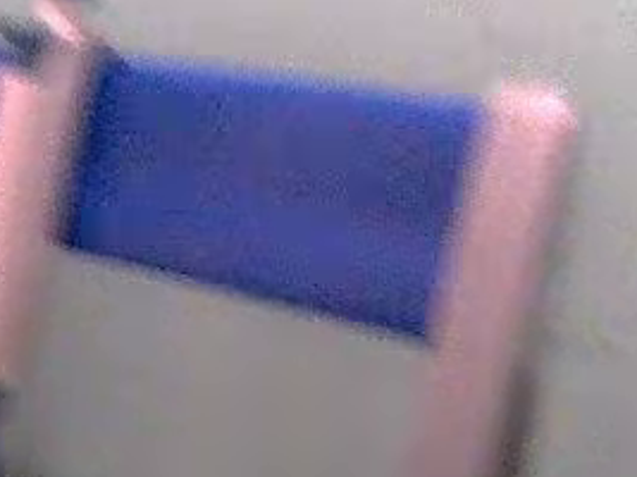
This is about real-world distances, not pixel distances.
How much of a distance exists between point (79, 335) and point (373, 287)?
25.9 centimetres

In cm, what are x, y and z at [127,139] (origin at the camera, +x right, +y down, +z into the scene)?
(-6.3, -3.3, 31.0)

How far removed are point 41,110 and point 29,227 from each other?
1.48 inches

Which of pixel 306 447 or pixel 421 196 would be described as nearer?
pixel 421 196

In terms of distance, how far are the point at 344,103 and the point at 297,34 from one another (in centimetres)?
13.2

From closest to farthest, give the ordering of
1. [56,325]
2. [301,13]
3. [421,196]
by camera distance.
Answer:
[421,196]
[301,13]
[56,325]

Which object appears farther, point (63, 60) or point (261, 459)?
point (261, 459)

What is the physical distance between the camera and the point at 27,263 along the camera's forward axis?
30.0 cm

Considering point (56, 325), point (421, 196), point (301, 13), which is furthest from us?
point (56, 325)

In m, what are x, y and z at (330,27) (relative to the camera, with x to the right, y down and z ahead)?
(0.004, -0.086, 0.399)

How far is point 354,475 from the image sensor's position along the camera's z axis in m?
0.440

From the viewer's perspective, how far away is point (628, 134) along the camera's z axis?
361mm

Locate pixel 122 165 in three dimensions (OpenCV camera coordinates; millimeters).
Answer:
(-65, -24, 310)

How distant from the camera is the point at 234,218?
294mm

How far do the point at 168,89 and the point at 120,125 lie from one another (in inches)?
0.81

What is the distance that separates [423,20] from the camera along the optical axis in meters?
0.383

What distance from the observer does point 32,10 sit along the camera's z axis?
457 mm

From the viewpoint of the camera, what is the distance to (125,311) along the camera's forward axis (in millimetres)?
474

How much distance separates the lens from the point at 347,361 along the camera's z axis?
0.430m

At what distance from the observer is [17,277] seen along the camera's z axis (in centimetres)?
29.8

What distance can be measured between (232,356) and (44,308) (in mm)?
116

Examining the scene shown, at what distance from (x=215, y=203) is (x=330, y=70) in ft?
0.414

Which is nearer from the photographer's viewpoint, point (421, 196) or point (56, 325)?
point (421, 196)
